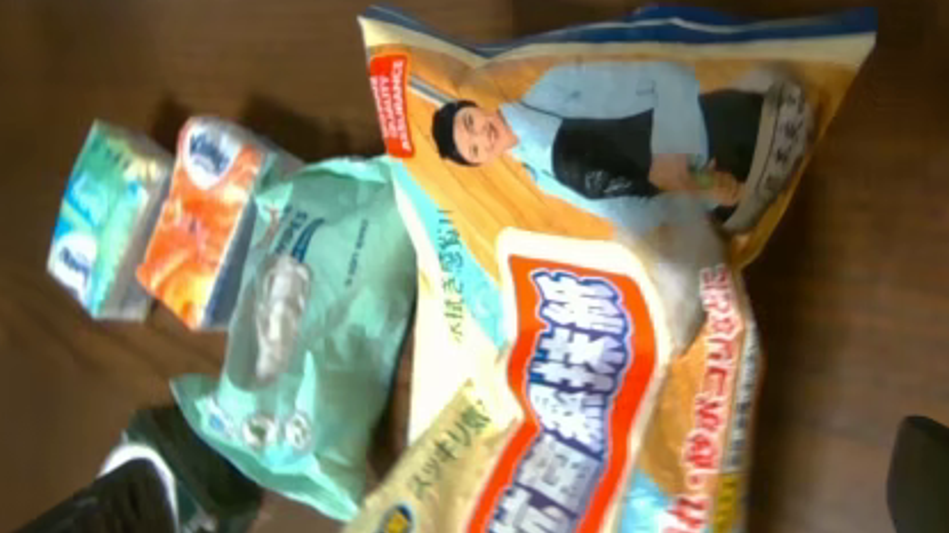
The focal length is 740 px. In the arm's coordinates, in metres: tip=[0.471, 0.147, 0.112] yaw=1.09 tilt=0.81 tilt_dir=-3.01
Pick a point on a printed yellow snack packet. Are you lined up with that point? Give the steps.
Printed yellow snack packet: pixel (600, 142)
Where the gripper would land if lowered vertically: (692, 457)
Offset right in the image ≈ -0.013 m
Offset up in the image ≈ 0.068 m
Image right, in the arm's axes = (cos(yaw), sin(yaw)) = (cos(1.09), sin(1.09)) = (0.462, 0.887)
Image up, in the arm's axes = (-sin(yaw), cos(yaw)) = (-0.887, 0.462)
Move = offset right · image right + offset up · image up = -0.013 · (0.462, 0.887) + 0.068 · (-0.887, 0.462) = (-0.066, 0.020) m
Goal = tip + move = (0.471, 0.147) + (-0.066, 0.020) = (0.405, 0.167) m
Length of the move = √((-0.066)² + 0.020²) = 0.069 m
Lined up (within 0.02 m)? 0.069 ≥ 0.02, so no
